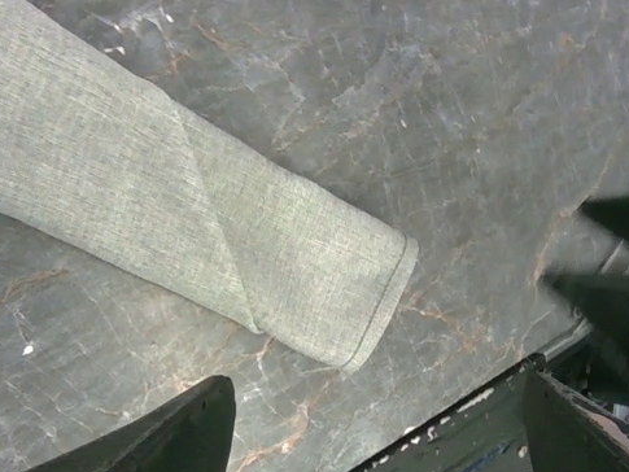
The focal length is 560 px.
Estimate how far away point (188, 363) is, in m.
0.316
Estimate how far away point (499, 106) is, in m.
0.454
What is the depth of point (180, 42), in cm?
29.0
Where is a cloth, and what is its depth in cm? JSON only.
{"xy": [52, 136], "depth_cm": 23.6}
